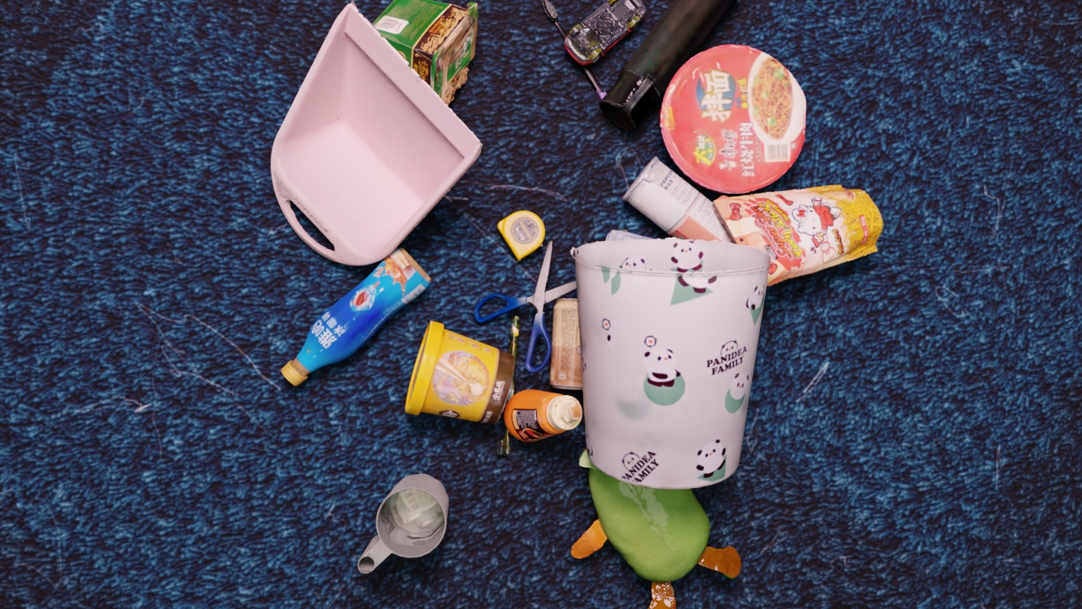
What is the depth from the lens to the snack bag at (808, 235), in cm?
99.7
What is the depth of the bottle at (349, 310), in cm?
99.1
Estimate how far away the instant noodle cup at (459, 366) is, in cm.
97.6
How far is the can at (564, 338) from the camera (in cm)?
101.0
